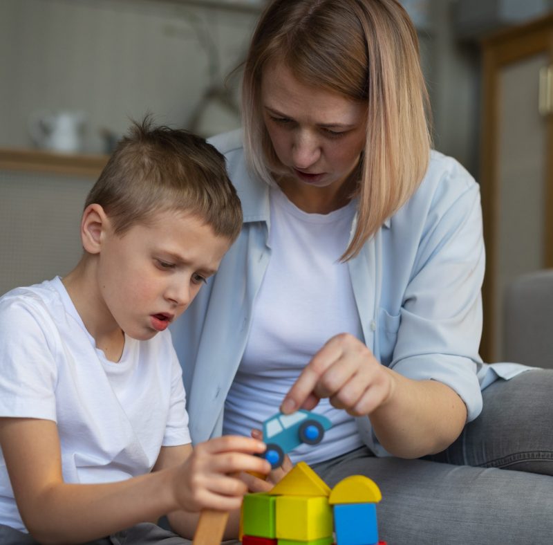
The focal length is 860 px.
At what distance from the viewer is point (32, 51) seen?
3385mm

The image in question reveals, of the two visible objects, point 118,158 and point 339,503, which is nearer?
point 339,503

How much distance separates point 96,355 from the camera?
1.11 meters

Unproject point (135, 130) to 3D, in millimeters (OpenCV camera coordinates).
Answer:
(-209, -210, 1264)

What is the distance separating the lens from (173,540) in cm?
110

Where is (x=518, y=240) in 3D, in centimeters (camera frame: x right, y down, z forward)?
(104, -14, 368)

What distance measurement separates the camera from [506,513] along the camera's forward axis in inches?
44.4

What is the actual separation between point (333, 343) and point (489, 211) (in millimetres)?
3070

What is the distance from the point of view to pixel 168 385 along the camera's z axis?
4.07ft

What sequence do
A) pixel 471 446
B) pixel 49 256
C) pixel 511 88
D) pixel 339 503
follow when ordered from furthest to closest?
pixel 511 88, pixel 49 256, pixel 471 446, pixel 339 503

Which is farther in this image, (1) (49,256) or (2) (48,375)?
(1) (49,256)

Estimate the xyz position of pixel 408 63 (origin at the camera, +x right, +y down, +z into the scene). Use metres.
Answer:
(0.20, -0.32, 1.33)

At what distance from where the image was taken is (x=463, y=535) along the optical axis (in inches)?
44.6

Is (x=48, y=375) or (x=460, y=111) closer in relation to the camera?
(x=48, y=375)

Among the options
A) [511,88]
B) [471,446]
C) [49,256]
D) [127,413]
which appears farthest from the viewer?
[511,88]

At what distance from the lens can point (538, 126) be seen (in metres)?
3.61

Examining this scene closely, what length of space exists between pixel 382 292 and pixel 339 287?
0.24ft

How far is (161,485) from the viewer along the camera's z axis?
2.87ft

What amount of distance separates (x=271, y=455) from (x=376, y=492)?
0.12m

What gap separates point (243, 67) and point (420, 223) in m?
0.40

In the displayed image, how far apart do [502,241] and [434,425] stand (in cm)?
270

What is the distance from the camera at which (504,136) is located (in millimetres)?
3795

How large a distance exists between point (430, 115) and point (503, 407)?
1.64 feet
